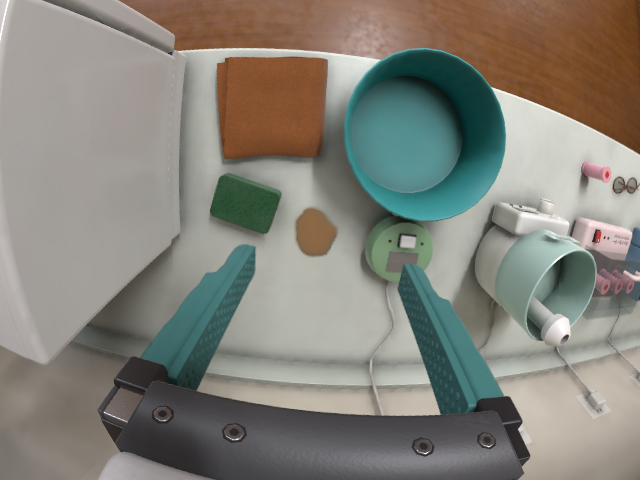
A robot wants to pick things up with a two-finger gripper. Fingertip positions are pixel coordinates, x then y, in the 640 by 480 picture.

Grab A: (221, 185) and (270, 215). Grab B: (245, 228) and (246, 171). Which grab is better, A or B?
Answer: B

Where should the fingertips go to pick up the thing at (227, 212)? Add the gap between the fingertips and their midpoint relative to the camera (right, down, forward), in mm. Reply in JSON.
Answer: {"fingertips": [[239, 226], [255, 174]], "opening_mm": 87, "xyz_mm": [-111, -59, 454]}

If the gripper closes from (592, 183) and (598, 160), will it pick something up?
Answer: Yes

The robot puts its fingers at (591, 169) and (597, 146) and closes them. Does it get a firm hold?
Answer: No

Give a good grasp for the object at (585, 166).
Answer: [[594, 184], [597, 159]]

